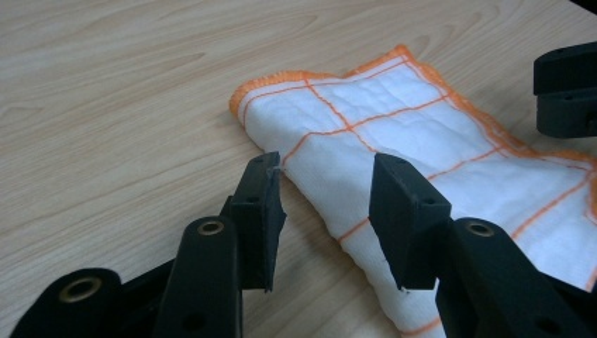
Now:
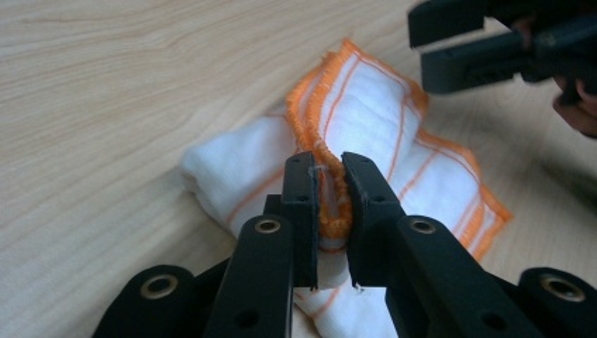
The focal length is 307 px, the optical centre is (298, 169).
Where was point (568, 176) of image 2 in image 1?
out of view
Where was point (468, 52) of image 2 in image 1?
moved
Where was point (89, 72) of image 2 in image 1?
hidden
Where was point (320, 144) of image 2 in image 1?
moved
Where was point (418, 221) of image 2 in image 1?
on the gripper
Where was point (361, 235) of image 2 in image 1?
on the gripper
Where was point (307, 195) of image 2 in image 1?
on the gripper
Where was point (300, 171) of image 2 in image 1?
on the gripper
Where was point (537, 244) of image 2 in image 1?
out of view
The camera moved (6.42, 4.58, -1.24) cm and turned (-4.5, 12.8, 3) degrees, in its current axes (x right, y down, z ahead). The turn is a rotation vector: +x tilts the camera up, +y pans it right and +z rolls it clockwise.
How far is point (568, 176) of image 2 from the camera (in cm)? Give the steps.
Match in image 1: out of view, so can't triangulate
Depth by eye ~ 23.8 cm
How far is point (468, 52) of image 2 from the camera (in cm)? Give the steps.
Match in image 1: it moved, so can't triangulate
Depth by eye ~ 13.2 cm
